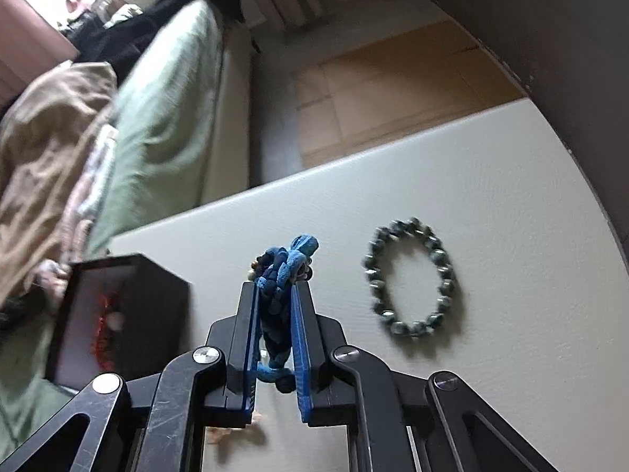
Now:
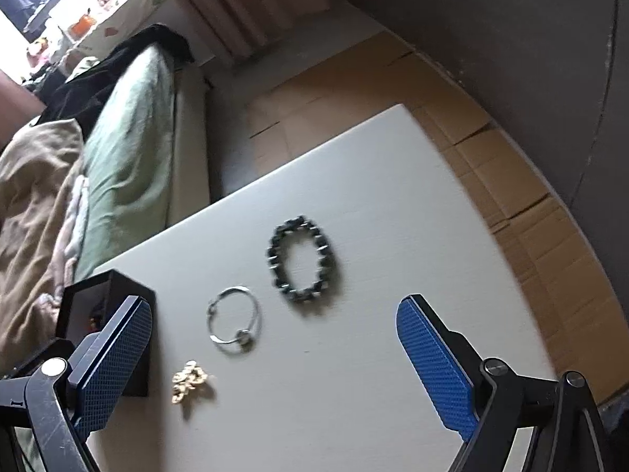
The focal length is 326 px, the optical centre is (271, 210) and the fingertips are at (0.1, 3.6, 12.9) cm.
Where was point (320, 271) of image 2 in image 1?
[441, 302]
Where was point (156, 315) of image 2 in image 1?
[190, 316]
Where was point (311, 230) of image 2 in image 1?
[429, 241]
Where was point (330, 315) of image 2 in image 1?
[447, 361]
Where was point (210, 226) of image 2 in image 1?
[272, 210]
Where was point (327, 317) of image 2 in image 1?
[443, 363]
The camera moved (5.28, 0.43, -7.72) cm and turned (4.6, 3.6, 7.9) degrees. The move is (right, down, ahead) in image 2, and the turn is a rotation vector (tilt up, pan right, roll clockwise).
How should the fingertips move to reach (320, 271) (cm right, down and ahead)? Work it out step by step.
Same point in image 1: (441, 302)
Lens distortion: too large to triangulate
Depth by eye ≈ 22.9 cm
Right of the camera = (x − centre x) × depth / focal length = (320 − 271) × 22.9 / 326 = 3.4 cm
Down from the camera = (y − centre y) × depth / focal length = (271 − 210) × 22.9 / 326 = 4.3 cm
Offset = (right, down, depth) − fingertips = (3.4, 4.3, 22.9) − (0.1, 3.6, 12.9) = (3.3, 0.7, 10.0) cm
If I closed now, would that point be between the fingertips? no
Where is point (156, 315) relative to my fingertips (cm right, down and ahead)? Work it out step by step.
Same point in image 1: (190, 316)
Lens distortion: too large to triangulate
Depth by eye ≈ 30.4 cm
Right of the camera ≈ -11.6 cm
Down from the camera ≈ 10.7 cm
Offset = (right, down, depth) − fingertips = (-11.6, 10.7, 30.4) − (0.1, 3.6, 12.9) = (-11.7, 7.1, 17.5) cm
If I closed now, would that point be between the fingertips? no
